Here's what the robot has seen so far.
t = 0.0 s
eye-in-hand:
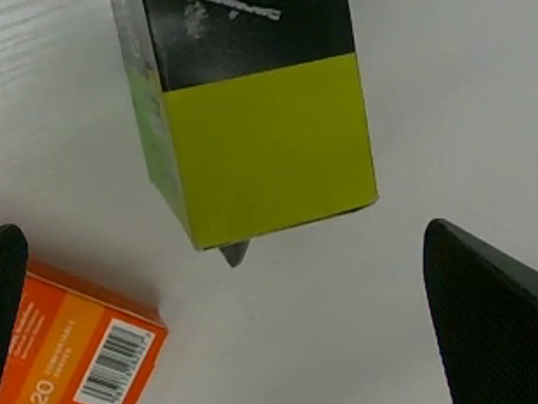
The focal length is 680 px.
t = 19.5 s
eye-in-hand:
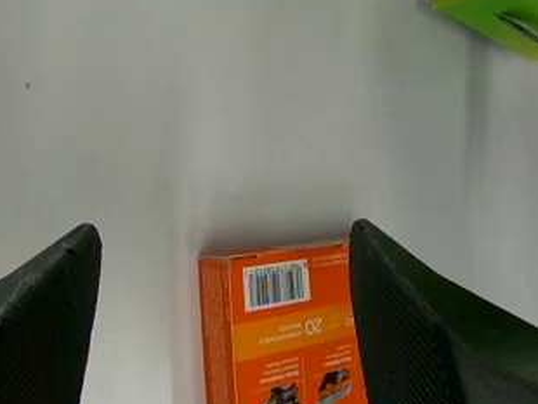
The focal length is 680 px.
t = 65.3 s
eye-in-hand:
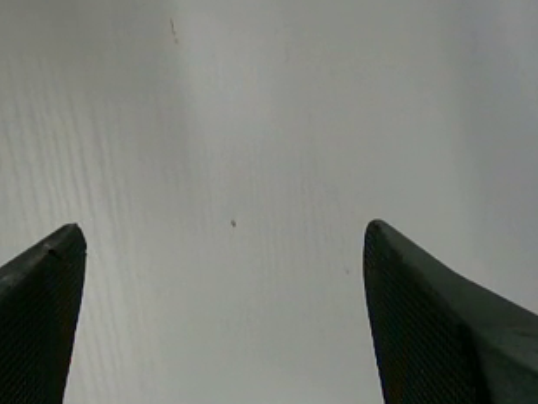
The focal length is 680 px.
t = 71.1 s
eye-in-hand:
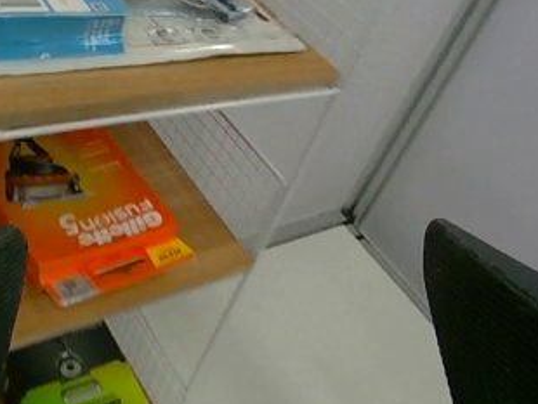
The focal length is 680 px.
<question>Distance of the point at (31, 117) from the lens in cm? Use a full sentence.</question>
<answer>The estimated depth of the point at (31, 117) from the camera is 27.4 centimeters.</answer>
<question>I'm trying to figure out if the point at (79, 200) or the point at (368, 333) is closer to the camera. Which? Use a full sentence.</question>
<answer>Weighing the point at (79, 200) against the point at (368, 333) for camera distance, the nearer is the point at (79, 200).</answer>
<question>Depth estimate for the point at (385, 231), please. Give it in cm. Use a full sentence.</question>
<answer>The point at (385, 231) appears at a camera distance of 100.2 centimeters.</answer>
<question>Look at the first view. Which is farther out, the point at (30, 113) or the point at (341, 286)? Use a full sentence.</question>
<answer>Comparing how far the point at (30, 113) and the point at (341, 286) are from the camera, the farther is the point at (341, 286).</answer>
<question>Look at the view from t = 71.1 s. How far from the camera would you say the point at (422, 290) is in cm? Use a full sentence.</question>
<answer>The camera is separated from the point at (422, 290) by 94.1 centimeters.</answer>
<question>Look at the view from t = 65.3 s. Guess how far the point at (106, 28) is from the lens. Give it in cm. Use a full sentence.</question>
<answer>Along the camera's viewing axis, the point at (106, 28) is 27.6 centimeters out.</answer>
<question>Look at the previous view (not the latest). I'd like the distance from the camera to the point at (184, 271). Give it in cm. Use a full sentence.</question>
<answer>From where the picture was taken, the point at (184, 271) is about 32.1 centimeters away.</answer>
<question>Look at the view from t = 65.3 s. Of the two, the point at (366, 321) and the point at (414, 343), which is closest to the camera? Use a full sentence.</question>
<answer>Comparing the point at (366, 321) with the point at (414, 343), the nearer to the camera is the point at (414, 343).</answer>
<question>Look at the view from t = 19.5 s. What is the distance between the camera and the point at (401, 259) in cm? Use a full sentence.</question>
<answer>The distance between the lens and the point at (401, 259) is 12.1 centimeters.</answer>
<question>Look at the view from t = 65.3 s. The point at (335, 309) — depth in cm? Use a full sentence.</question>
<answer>The distance from the camera to the point at (335, 309) comes out to 38.1 centimeters.</answer>
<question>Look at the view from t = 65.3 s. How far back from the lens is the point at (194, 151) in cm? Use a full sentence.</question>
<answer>The camera is separated from the point at (194, 151) by 31.2 centimeters.</answer>
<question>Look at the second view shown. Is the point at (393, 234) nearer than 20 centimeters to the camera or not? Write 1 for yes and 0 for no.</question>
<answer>0</answer>
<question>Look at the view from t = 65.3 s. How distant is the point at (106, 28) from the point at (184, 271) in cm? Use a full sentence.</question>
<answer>The point at (106, 28) lies at a distance from the point at (184, 271) of about 11.7 centimeters.</answer>
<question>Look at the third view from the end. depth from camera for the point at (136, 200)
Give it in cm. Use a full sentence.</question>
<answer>Seen from the camera, the point at (136, 200) lies at a depth of 28.0 centimeters.</answer>
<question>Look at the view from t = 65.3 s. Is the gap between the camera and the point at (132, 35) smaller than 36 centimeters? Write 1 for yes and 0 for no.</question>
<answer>1</answer>
